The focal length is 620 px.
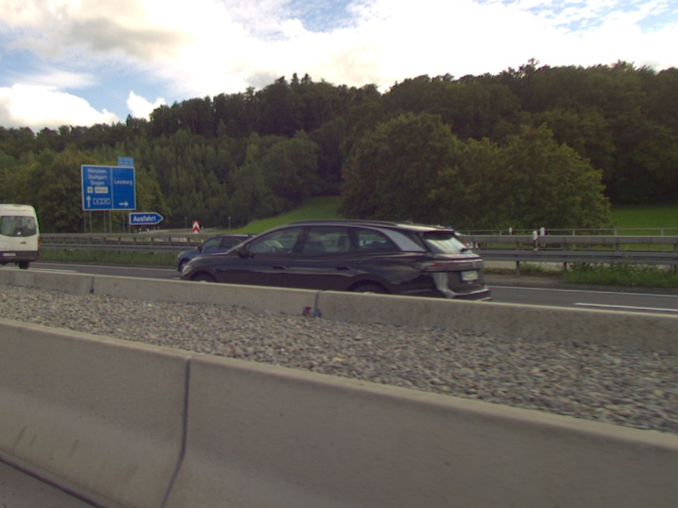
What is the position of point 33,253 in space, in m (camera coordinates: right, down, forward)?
(-10.97, 0.01, 20.97)

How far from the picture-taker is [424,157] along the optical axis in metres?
43.3

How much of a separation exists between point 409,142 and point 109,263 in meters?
23.5

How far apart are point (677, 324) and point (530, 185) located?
123 feet

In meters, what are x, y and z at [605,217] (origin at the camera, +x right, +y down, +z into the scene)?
(15.61, -2.23, 39.97)

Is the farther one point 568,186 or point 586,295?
point 568,186

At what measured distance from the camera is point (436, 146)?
43086mm

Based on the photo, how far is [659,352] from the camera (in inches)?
164

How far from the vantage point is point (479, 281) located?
23.9ft

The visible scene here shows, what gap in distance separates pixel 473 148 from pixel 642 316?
39.2m

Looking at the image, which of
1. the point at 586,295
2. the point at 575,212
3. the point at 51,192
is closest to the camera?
the point at 586,295

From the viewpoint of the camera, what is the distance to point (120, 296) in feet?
23.6

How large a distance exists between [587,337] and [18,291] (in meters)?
6.77

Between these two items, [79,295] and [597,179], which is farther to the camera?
[597,179]

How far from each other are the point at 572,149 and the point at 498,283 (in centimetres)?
3762

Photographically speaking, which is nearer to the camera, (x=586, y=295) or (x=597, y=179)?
(x=586, y=295)

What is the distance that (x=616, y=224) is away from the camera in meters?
40.3

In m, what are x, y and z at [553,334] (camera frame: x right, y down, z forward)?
(1.46, 0.54, 4.64)

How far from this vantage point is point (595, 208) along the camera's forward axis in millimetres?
40602

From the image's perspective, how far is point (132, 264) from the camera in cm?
2871

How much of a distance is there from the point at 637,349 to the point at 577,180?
121 feet

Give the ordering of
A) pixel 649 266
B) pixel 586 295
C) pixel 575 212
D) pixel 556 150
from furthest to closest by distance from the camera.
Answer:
pixel 556 150, pixel 575 212, pixel 586 295, pixel 649 266

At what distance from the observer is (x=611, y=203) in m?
40.7
